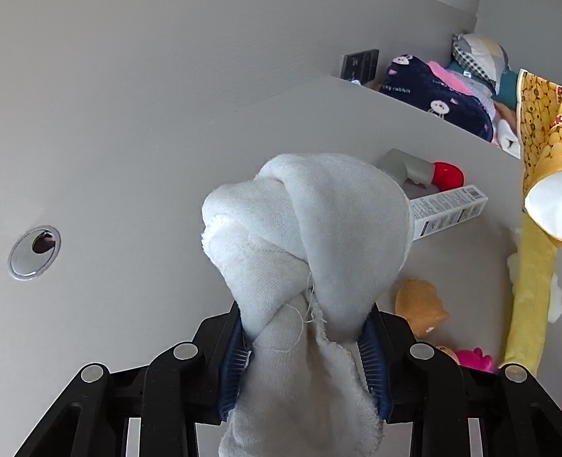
Q1. Let me know the depth of the point at column 557, row 366. Use centimetres. Digits only.
A1. 18.3

Q2. Let me know the depth of the point at column 451, row 303. Use centimetres. Digits only.
A2. 23.5

Q3. Let me know the depth of the point at column 424, row 285. Use centimetres. Digits only.
A3. 21.3

Q4. Let me know the depth of the point at column 358, row 260. Use centimetres. Digits only.
A4. 9.0

Q5. Let me know the depth of the point at column 438, row 370. Use centimetres. Digits only.
A5. 6.5

Q6. Let me know the depth of the point at column 41, row 195. Use centimetres. Digits only.
A6. 25.5

Q7. how far away is the point at column 352, row 426 from the camera in this shot
Use centimetres. Digits only.
A7. 7.5

Q8. If I drew a straight line from the point at column 451, row 303 to the point at column 438, row 370, how long would it be, in centimetres? Digits only.
A8. 20.1

